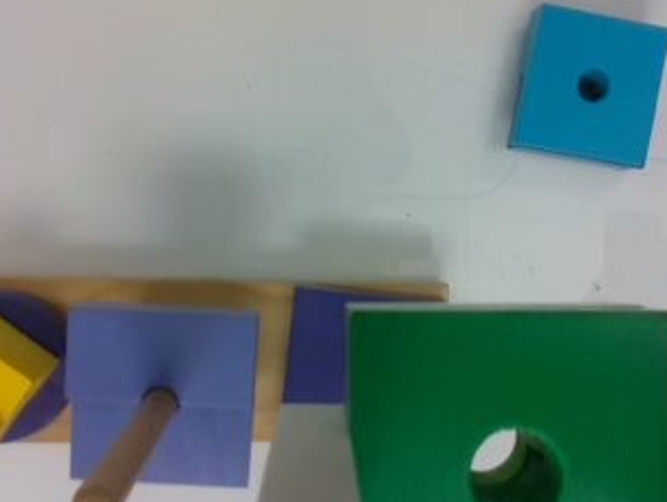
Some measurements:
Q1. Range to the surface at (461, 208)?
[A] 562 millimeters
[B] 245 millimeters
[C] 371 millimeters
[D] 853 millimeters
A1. C

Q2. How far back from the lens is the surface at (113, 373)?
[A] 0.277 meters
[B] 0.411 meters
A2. A

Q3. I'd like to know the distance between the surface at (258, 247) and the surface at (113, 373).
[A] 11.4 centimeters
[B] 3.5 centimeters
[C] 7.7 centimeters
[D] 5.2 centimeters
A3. A

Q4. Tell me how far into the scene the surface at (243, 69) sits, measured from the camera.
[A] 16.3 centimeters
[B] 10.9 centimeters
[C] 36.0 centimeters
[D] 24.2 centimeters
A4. C

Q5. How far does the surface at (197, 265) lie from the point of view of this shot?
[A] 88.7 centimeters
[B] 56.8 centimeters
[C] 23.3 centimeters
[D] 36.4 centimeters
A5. D

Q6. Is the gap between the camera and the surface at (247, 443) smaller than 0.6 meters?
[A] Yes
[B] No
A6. A

